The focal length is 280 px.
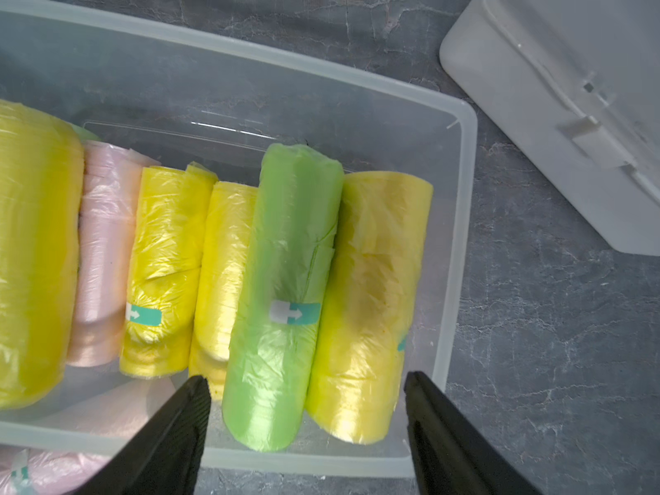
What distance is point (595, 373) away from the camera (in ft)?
0.948

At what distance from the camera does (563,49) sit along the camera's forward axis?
0.186 meters

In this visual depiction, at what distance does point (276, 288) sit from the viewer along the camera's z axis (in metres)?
0.137

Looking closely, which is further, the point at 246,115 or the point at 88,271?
the point at 246,115

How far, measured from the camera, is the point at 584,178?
0.803 feet

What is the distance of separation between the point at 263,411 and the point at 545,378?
274 mm

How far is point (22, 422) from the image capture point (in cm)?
12.4

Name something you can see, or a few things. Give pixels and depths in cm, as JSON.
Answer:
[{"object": "green roll", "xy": [283, 291], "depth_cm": 13.7}, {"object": "yellow roll", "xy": [373, 299], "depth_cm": 14.6}]

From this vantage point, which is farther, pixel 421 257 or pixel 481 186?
pixel 481 186

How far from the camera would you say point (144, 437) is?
6.6 centimetres

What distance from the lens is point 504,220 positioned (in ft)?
0.886

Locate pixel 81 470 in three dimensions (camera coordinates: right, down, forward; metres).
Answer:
(-0.163, 0.136, 0.170)

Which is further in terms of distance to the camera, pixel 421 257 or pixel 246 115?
pixel 246 115

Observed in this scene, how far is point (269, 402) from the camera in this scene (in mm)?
140

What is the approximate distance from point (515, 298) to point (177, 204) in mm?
295

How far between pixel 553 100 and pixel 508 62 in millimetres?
40

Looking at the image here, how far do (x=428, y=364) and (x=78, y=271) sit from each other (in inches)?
8.62

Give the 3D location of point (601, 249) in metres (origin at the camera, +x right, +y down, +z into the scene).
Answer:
(0.255, 0.001, 0.288)
